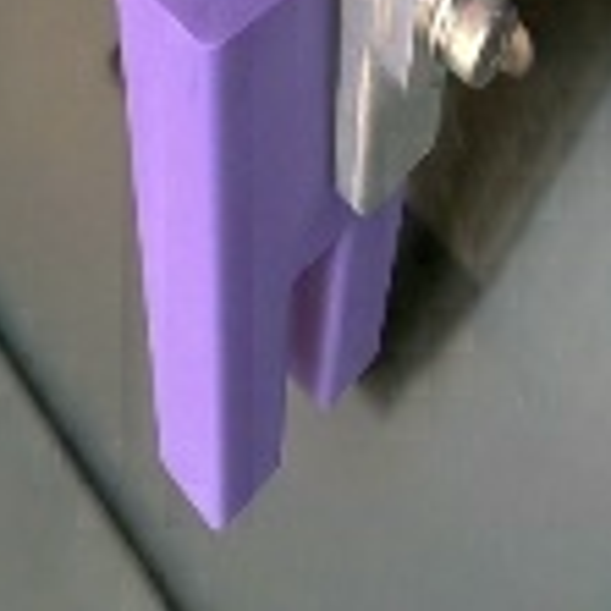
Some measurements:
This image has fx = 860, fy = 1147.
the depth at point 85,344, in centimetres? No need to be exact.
33 cm
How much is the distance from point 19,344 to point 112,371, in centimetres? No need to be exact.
5 cm
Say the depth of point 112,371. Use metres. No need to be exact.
0.33 m
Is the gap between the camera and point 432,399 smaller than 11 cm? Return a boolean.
False
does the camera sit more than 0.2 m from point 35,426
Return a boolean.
True
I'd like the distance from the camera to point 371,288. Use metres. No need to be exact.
0.18 m
